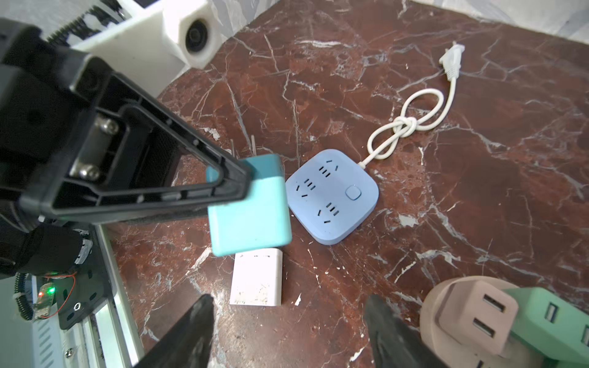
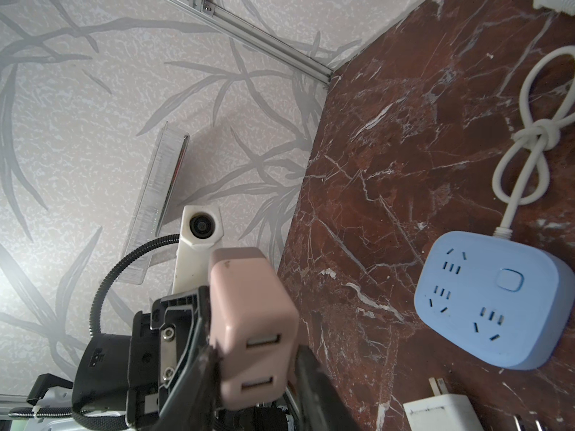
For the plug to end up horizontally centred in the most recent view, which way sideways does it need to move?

left

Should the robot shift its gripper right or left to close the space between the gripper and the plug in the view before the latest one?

right

